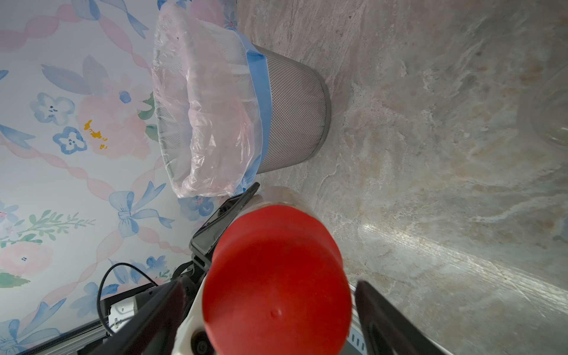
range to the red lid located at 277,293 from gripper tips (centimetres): 1.7
